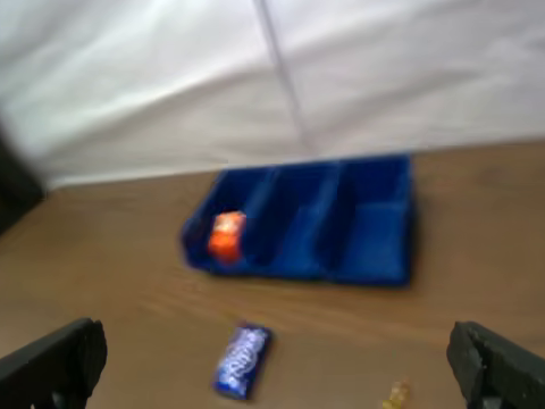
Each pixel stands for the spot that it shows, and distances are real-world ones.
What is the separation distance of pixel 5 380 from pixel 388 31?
53.7cm

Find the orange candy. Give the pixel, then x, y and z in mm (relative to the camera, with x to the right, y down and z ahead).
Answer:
(226, 236), at (-64, 46, 526)

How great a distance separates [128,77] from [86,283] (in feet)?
1.250

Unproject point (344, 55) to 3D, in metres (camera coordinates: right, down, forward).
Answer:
(0.104, -0.214, 0.531)

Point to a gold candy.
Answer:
(396, 394)

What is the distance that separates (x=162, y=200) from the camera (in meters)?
0.770

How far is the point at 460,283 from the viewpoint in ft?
1.301

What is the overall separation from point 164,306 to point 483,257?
0.418 metres

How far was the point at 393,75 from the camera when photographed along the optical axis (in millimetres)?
526

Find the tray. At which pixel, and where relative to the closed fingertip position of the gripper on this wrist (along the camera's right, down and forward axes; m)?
[351, 267], offset (0.096, 0.047, 0.360)

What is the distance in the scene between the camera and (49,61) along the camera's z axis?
2.449 ft

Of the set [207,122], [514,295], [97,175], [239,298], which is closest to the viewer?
[514,295]

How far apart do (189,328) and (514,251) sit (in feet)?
1.312

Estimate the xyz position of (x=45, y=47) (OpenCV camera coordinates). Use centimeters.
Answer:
(-43.6, -30.3, 72.4)

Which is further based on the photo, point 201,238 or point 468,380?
point 201,238

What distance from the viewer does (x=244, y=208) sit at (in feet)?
2.033

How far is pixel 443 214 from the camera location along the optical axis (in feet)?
1.574

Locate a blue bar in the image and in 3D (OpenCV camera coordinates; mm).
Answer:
[243,358], at (-30, 162, 390)

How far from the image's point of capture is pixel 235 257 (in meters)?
0.519

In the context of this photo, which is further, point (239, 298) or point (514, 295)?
point (239, 298)

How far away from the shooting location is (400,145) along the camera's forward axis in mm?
599
